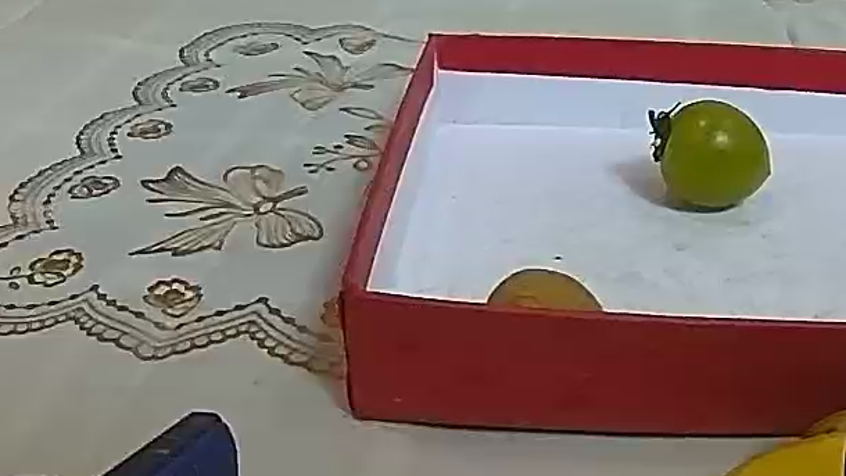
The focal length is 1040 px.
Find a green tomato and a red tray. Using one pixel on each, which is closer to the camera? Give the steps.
Green tomato: pixel (709, 151), depth ≈ 31.9 cm
Red tray: pixel (425, 358), depth ≈ 22.2 cm
Depths: 22.2 < 31.9
Answer: red tray
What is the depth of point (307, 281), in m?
0.29
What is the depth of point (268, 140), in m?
0.37
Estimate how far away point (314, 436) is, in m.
0.23
